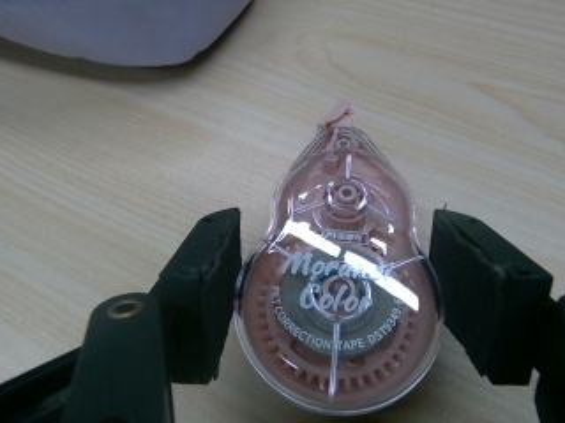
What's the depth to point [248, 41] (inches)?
7.3 inches

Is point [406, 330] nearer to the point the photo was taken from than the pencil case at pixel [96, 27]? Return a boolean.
True

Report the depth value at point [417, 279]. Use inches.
3.3 inches

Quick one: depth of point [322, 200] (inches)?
3.6 inches

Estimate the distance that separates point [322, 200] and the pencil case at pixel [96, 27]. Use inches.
6.0 inches

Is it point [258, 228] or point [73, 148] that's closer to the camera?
Point [258, 228]

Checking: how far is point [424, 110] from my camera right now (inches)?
6.2 inches

